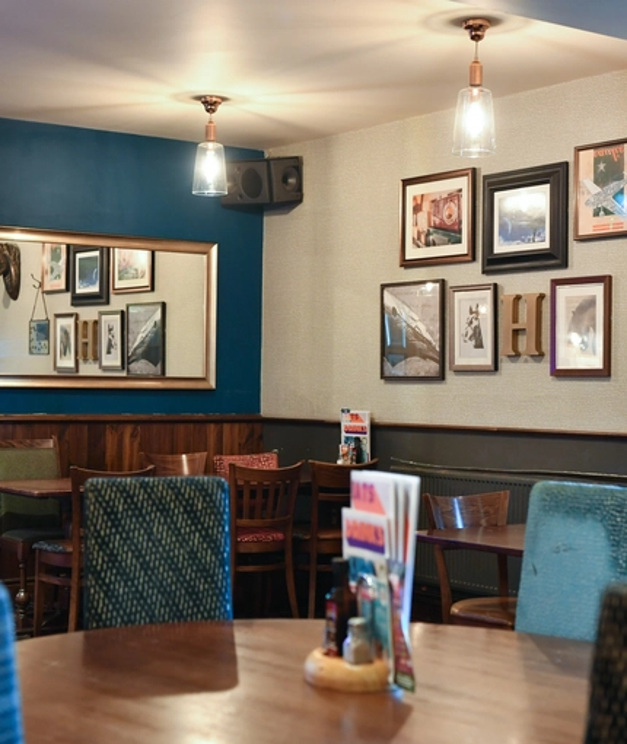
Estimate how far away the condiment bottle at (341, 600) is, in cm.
198.9
